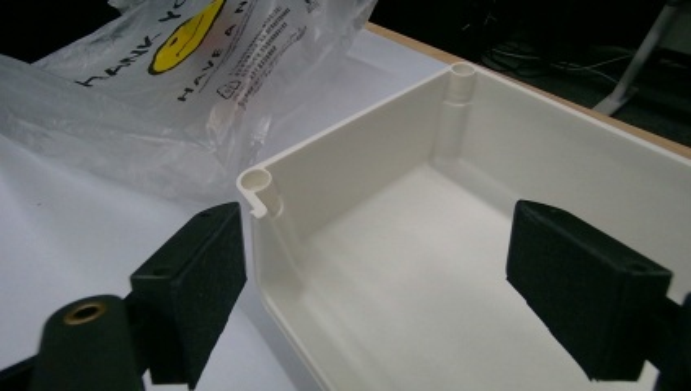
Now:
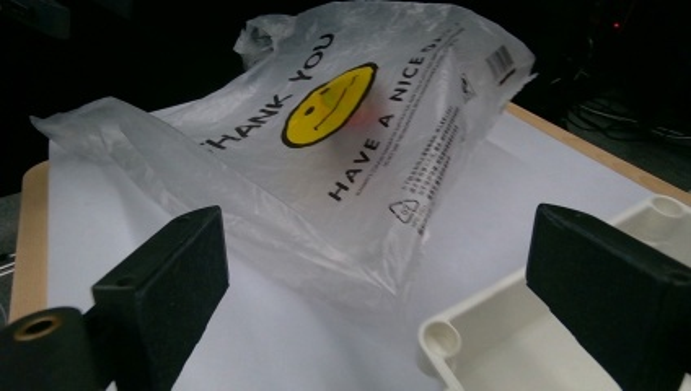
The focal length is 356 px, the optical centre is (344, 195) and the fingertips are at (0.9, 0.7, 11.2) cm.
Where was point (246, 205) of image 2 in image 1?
[92, 113]
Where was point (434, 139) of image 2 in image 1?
[260, 33]
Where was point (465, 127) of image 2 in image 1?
[309, 32]
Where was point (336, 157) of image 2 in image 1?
[190, 71]
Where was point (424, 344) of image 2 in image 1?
[240, 186]
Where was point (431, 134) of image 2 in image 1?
[258, 30]
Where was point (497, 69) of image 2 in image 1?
out of view
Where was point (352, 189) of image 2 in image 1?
[196, 90]
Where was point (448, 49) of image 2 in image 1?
out of view
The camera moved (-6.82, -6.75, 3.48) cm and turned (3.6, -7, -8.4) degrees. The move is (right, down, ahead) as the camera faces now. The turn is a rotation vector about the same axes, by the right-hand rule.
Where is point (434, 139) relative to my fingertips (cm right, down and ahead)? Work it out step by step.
In image 1: (260, 33)
Lens distortion: small
Without the rotation = (260, 33) rotated by (-3.6, 7, 8.4) degrees = (328, 55)
Shift in x = 328 − 434 = -106 px
Pixels from centre = 328 − 344 = -16 px
Depth = (focal length × move right − pixels from centre × move ahead) / shift = (356 × (-6.82) − (-16) × 3.48) / (-106) = (-2427.92 − (-55.68)) / (-106) = -2372.24 / (-106) = 22.4 cm
Right of the camera = (x − centre x) × depth / focal length = (434 − 344) × 22.4 / 356 = 5.7 cm
Down from the camera = (y − centre y) × depth / focal length = (139 − 195) × 22.4 / 356 = -3.5 cm
From the fingertips = (right, down, depth) − fingertips = (5.7, -3.5, 22.4) − (0.9, 0.7, 11.2) = (4.8, -4.2, 11.2) cm
Would closing now pinch that exact spot? no
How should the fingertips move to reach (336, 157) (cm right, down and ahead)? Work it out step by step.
In image 1: (190, 71)
Lens distortion: small
Without the rotation = (190, 71) rotated by (-3.6, 7, 8.4) degrees = (258, 83)
Shift in x = 258 − 336 = -78 px
Pixels from centre = 258 − 344 = -86 px
Depth = (focal length × move right − pixels from centre × move ahead) / shift = (356 × (-6.82) − (-86) × 3.48) / (-78) = (-2427.92 − (-299.28)) / (-78) = -2128.64 / (-78) = 27.3 cm
Right of the camera = (x − centre x) × depth / focal length = (336 − 344) × 27.3 / 356 = -0.6 cm
Down from the camera = (y − centre y) × depth / focal length = (157 − 195) × 27.3 / 356 = -2.9 cm
From the fingertips = (right, down, depth) − fingertips = (-0.6, -2.9, 27.3) − (0.9, 0.7, 11.2) = (-1.5, -3.6, 16.1) cm
Would closing now pinch that exact spot? no
